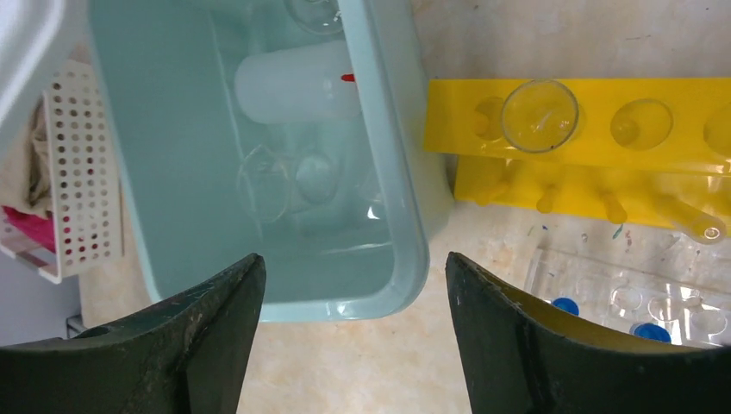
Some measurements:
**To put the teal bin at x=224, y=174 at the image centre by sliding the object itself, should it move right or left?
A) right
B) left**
A) right

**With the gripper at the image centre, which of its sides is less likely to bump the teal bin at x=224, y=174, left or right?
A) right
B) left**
A) right

